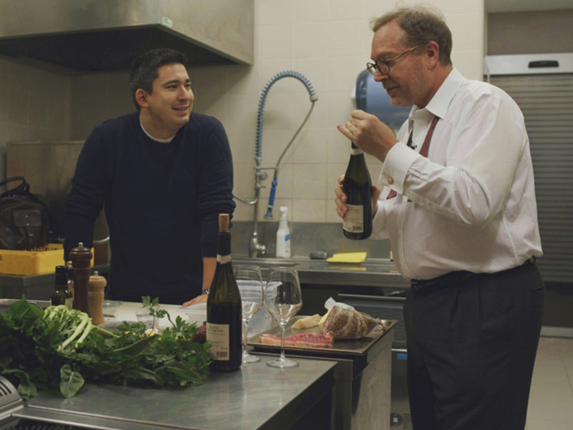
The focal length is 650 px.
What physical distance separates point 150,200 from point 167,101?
0.38m

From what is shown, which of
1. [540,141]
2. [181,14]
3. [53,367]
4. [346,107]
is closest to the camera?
[53,367]

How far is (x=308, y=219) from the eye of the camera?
379cm

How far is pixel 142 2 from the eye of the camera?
299 cm

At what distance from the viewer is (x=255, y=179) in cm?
386

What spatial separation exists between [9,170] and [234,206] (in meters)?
1.87

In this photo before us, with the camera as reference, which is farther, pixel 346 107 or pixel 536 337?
pixel 346 107

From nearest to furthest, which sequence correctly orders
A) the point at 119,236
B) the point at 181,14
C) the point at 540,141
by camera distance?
1. the point at 119,236
2. the point at 181,14
3. the point at 540,141

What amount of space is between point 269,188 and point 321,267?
2.55 feet

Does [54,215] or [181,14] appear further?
[54,215]

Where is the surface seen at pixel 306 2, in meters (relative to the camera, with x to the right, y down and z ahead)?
(0.11, -1.22, 3.74)

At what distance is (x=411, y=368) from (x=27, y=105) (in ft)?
10.1

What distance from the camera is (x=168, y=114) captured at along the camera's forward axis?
2459 mm

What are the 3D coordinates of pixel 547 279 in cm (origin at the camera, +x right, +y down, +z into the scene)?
(184, 45, 461)

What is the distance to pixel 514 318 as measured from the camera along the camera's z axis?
1.63 m

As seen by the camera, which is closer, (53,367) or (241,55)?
(53,367)

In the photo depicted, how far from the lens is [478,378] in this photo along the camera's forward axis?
163 centimetres

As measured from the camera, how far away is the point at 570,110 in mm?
4410

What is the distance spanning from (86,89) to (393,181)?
316 cm

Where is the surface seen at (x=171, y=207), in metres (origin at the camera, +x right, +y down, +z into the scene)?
(-0.43, -0.03, 2.45)

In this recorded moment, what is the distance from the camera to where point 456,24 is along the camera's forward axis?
3504mm

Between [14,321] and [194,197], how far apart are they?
136cm

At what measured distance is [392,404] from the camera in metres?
2.95
